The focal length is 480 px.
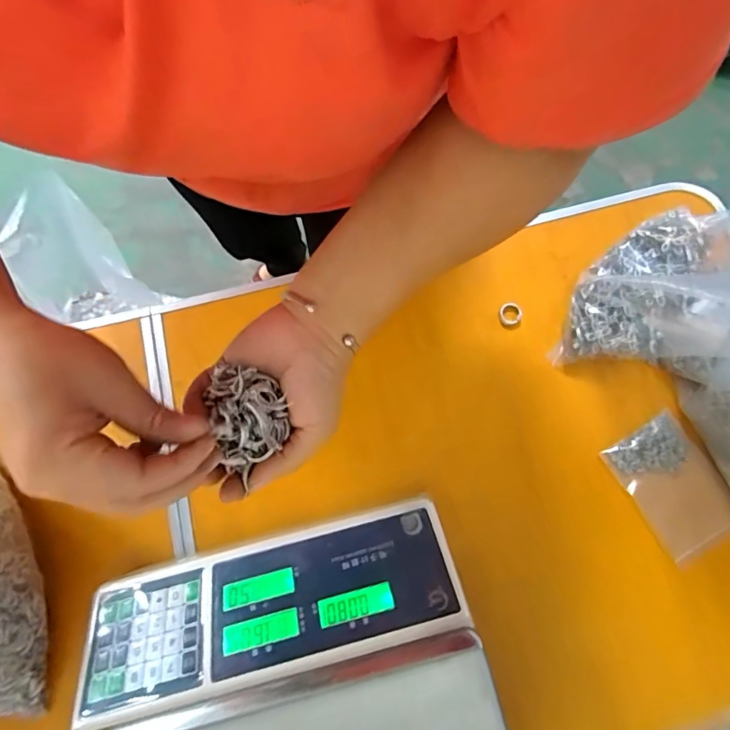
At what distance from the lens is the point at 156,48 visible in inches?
6.86

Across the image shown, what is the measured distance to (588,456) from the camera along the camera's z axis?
0.451 metres

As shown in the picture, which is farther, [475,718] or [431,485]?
[431,485]

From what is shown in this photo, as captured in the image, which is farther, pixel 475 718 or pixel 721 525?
pixel 721 525

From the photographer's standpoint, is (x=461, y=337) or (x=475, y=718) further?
(x=461, y=337)

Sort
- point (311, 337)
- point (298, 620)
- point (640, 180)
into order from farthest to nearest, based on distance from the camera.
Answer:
1. point (640, 180)
2. point (298, 620)
3. point (311, 337)

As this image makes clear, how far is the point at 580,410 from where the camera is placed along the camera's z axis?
0.461m

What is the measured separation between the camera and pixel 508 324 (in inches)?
18.82

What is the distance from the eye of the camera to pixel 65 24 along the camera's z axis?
0.579ft

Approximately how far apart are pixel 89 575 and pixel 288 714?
9.31 inches

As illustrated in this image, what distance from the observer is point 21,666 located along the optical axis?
387 mm

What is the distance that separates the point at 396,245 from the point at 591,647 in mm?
387

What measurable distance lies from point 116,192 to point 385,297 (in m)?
1.145

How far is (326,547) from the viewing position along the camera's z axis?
399 mm

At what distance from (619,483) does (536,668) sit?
176 mm

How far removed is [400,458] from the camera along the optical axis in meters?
0.460

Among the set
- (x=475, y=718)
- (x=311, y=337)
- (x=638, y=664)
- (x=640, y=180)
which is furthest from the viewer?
(x=640, y=180)

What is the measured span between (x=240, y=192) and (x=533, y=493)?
0.370 metres

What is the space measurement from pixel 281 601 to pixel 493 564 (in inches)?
7.59

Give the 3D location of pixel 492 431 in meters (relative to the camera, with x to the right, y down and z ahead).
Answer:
(0.124, 0.064, 0.466)

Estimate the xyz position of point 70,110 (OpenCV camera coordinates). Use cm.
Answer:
(-13.0, -11.3, 21.1)

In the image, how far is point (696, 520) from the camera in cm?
43.0

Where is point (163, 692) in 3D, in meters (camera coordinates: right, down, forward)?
(-0.142, 0.230, 0.339)
